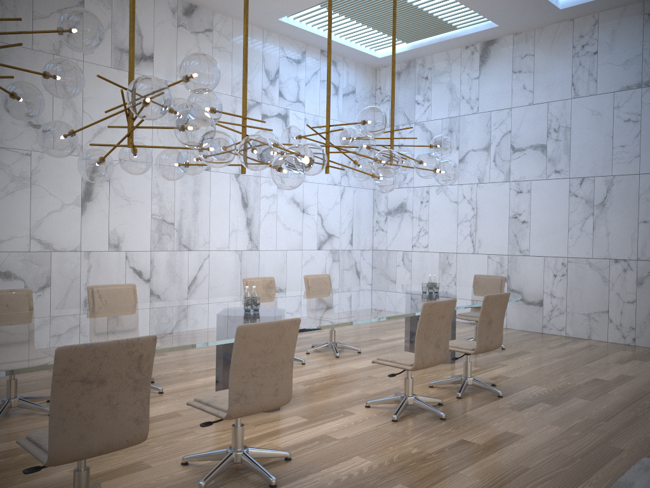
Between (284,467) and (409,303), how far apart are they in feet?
8.44

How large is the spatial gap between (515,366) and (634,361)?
1677 millimetres

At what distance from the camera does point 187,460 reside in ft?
12.0

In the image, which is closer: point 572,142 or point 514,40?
point 572,142

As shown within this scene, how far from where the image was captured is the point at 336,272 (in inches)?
431

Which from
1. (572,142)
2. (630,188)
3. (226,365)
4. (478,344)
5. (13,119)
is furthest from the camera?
(572,142)

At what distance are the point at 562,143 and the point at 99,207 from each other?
7.05 metres

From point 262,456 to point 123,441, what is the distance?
1145mm

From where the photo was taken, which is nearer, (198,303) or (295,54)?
(198,303)

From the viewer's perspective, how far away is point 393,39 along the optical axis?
6426mm

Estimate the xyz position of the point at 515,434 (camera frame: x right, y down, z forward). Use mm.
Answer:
(1479, 1479, 4378)

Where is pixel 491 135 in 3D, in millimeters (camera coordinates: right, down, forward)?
(2909, -1890, 9828)

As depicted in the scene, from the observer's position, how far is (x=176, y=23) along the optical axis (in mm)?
8358

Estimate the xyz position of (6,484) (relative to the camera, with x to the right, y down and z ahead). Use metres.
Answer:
(-1.89, 1.43, 3.35)

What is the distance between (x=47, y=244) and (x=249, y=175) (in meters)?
3.39

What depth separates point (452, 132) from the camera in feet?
34.0

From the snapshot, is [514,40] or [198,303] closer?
[198,303]

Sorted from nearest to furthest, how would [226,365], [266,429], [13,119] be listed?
[266,429] → [226,365] → [13,119]

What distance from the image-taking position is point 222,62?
8954mm

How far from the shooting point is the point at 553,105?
29.8ft

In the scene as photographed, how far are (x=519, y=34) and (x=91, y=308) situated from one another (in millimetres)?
8096

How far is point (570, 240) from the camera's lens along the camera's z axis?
8.86 m

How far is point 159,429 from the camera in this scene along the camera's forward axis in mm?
4342
